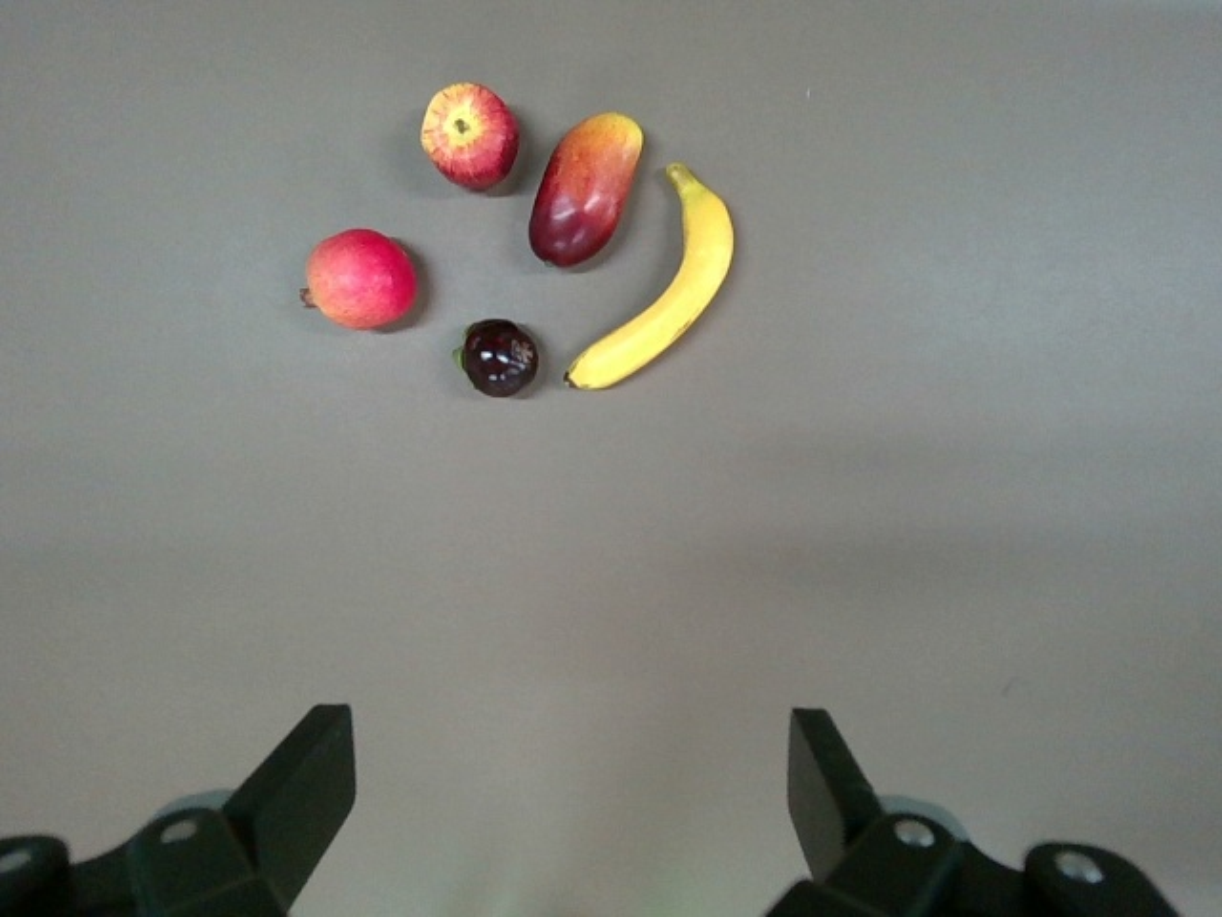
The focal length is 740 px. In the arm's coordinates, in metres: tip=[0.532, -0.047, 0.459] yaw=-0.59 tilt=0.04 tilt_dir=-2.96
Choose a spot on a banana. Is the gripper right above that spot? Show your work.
Banana: pixel (642, 339)
Going straight down, the gripper lands at: (619, 477)
Offset right in the picture ≈ 0.021 m
Offset up in the picture ≈ 0.114 m
Picture right, in the arm's axes = (cos(yaw), sin(yaw)) = (cos(-0.59), sin(-0.59)) = (0.831, -0.556)
Picture up, in the arm's axes = (-sin(yaw), cos(yaw)) = (0.556, 0.831)
Move = offset right · picture right + offset up · picture up = 0.021 · (0.831, -0.556) + 0.114 · (0.556, 0.831) = (0.081, 0.083) m
Target = tip + move = (0.532, -0.047) + (0.081, 0.083) = (0.613, 0.036) m
Length of the move = √(0.081² + 0.083²) = 0.116 m
Lined up (within 0.02 m)? 0.116 ≥ 0.02, so no
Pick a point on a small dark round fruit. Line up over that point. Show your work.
Small dark round fruit: pixel (499, 354)
Going straight down, the gripper lands at: (619, 477)
Offset right in the picture ≈ -0.089 m
Offset up in the picture ≈ 0.104 m
Picture right, in the arm's axes = (cos(yaw), sin(yaw)) = (cos(-0.59), sin(-0.59)) = (0.831, -0.556)
Picture up, in the arm's axes = (-sin(yaw), cos(yaw)) = (0.556, 0.831)
Move = offset right · picture right + offset up · picture up = -0.089 · (0.831, -0.556) + 0.104 · (0.556, 0.831) = (-0.016, 0.136) m
Target = tip + move = (0.532, -0.047) + (-0.016, 0.136) = (0.516, 0.089) m
Length of the move = √((-0.016)² + 0.136²) = 0.137 m
Lined up before moving (within 0.02 m)? 0.137 ≥ 0.02, so no
